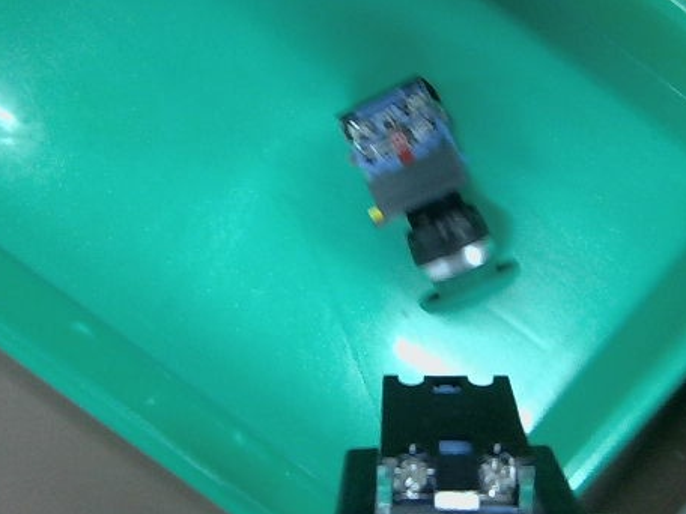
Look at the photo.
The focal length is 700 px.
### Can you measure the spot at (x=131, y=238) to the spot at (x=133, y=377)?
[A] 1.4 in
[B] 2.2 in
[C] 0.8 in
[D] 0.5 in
[B] 2.2 in

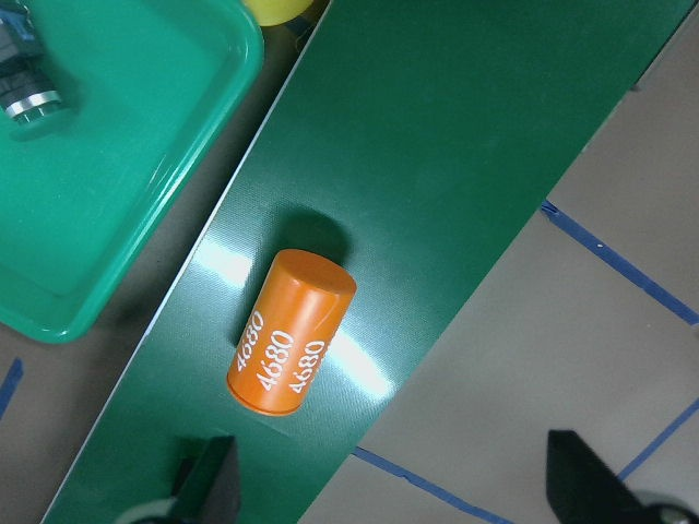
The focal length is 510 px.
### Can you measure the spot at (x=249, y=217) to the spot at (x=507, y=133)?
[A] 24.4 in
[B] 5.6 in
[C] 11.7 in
[B] 5.6 in

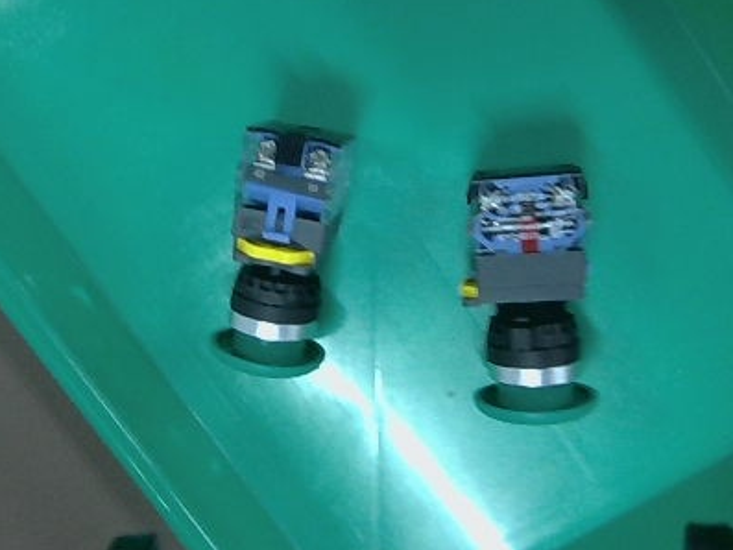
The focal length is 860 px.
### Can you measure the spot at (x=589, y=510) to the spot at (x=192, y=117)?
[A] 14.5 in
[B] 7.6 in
[B] 7.6 in

